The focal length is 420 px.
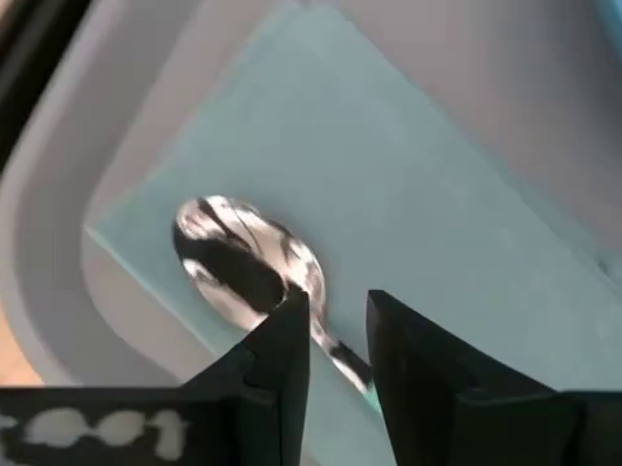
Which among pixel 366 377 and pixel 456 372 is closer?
pixel 456 372

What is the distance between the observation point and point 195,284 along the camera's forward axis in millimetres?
164

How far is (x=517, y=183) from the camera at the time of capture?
15.1cm

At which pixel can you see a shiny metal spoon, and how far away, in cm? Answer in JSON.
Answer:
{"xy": [241, 259], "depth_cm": 15.7}

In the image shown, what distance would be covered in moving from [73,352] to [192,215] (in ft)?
0.23

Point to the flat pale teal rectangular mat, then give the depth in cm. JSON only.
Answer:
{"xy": [404, 246], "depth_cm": 15.7}

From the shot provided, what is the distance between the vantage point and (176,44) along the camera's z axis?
0.546 feet

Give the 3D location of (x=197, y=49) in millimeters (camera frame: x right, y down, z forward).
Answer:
(-45, -73, 167)

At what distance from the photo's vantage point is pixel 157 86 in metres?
0.17

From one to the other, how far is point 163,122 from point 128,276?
6.5 centimetres

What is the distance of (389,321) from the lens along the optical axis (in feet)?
0.28

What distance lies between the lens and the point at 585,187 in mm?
148

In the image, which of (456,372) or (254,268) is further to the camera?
(254,268)

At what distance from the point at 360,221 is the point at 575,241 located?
0.248 ft

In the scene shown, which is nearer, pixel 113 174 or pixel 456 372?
pixel 456 372

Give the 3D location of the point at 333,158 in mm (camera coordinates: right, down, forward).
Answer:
(9, -28, 161)

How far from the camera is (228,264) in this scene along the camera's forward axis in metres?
0.16

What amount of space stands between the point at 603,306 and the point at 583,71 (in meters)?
0.08

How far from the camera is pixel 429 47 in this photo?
15.7 cm
